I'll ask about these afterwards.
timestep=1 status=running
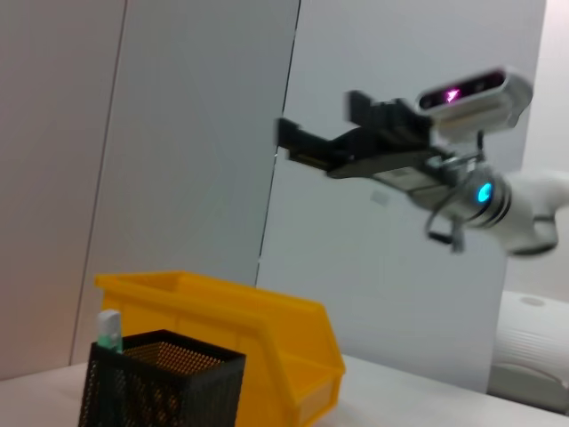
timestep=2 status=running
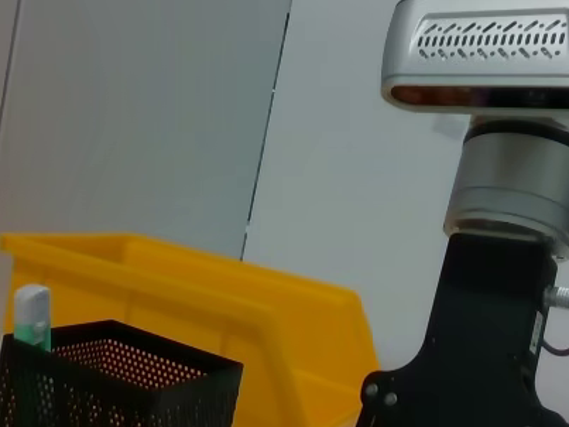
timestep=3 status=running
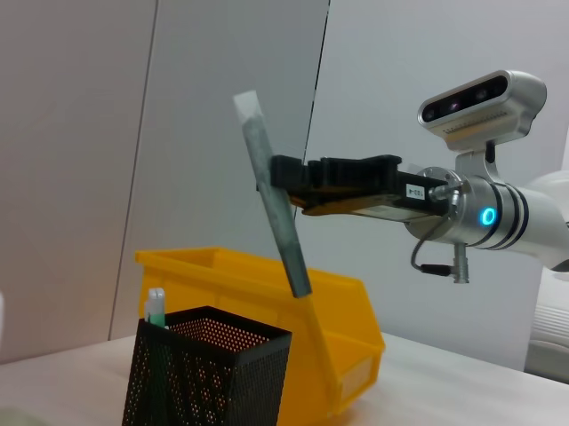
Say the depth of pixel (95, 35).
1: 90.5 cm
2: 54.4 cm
2

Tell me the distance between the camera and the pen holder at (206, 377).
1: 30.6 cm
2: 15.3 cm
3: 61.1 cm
1

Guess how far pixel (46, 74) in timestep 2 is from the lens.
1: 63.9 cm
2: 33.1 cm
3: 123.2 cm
1

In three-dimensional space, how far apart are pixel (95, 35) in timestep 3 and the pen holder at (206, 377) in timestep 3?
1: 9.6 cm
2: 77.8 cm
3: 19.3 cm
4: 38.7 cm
4

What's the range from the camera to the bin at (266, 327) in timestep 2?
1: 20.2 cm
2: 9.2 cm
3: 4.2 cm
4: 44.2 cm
4

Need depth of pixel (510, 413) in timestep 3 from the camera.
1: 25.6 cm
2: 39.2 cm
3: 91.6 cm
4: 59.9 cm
4

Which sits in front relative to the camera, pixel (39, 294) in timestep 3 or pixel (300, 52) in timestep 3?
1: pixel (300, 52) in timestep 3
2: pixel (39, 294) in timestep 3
2

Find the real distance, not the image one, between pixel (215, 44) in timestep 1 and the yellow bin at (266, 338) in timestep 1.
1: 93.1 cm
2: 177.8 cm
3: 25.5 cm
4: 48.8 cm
4

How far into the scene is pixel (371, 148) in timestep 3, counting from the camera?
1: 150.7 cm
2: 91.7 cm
2

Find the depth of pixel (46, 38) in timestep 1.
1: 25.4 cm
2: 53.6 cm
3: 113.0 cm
2

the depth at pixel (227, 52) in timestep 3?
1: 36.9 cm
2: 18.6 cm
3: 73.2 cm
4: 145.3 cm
3

